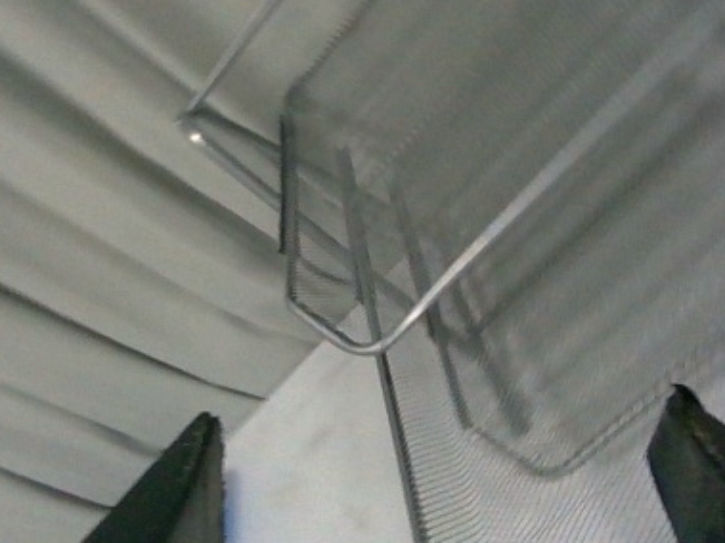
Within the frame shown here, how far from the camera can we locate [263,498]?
705 millimetres

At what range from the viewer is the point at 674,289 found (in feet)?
1.41

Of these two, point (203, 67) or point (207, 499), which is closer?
point (207, 499)

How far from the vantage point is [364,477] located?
0.59 metres

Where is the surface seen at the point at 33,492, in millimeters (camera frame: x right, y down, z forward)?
(-352, 236, 810)

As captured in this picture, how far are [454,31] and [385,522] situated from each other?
37.8 centimetres

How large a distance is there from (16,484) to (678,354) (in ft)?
2.25

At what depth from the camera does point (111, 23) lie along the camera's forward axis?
53.6cm

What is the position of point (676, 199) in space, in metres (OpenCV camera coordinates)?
(0.189, -0.043, 0.461)

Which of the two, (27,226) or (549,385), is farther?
(27,226)

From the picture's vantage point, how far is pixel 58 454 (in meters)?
0.78

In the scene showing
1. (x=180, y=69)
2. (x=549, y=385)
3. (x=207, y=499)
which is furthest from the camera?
(x=180, y=69)

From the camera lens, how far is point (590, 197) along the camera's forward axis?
0.52m

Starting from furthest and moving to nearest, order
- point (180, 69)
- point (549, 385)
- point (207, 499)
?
point (180, 69)
point (549, 385)
point (207, 499)

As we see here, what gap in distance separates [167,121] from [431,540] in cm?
40.0

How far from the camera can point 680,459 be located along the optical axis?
3.65 inches

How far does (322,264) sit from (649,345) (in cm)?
18.6

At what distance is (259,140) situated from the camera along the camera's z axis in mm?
608

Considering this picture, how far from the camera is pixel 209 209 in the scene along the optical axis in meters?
0.65

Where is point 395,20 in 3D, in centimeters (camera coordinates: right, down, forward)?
(2.5, -19.6, 58.7)

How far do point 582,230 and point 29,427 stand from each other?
0.57m

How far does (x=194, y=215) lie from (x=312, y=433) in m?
0.22

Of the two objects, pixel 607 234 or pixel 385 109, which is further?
pixel 385 109
